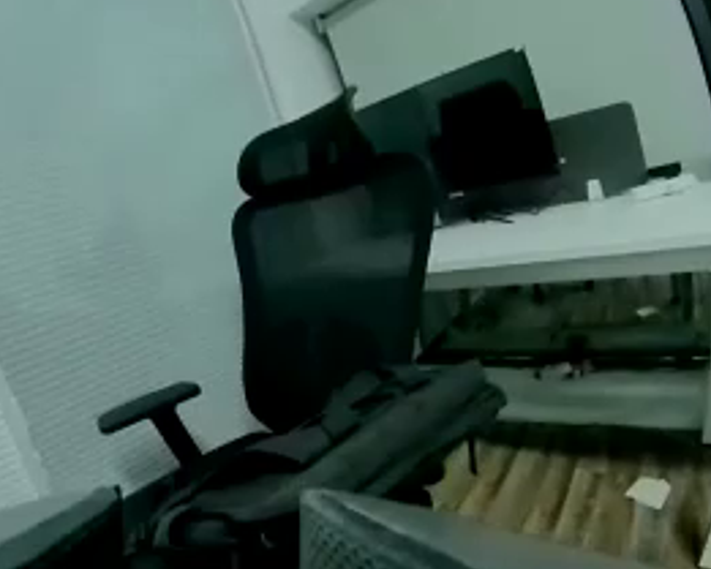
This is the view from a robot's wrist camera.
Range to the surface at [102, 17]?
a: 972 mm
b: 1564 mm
a
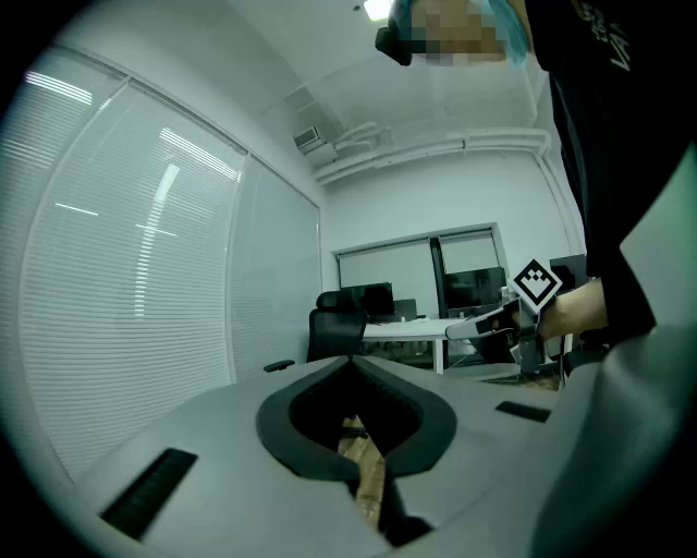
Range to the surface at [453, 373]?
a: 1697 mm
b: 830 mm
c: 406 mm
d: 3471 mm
a
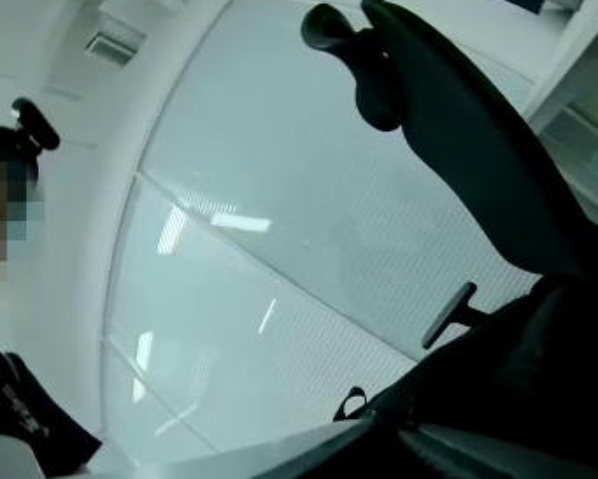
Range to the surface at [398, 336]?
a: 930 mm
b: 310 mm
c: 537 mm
a
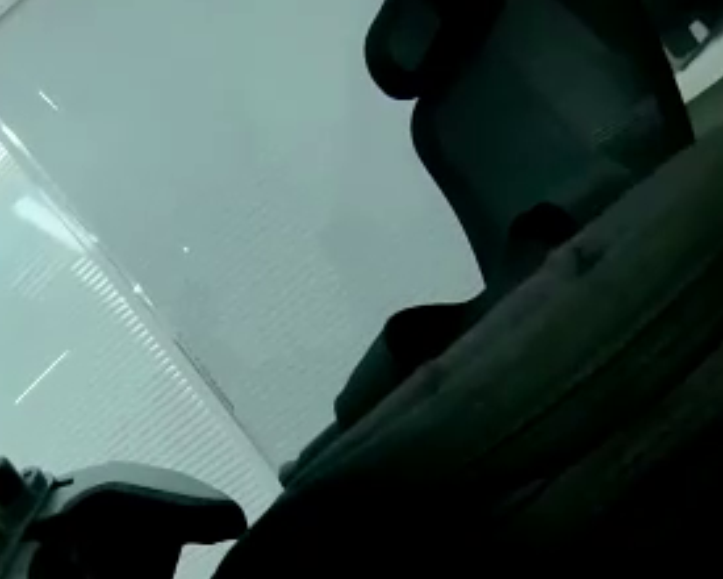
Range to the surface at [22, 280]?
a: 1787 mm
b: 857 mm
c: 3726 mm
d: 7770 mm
b
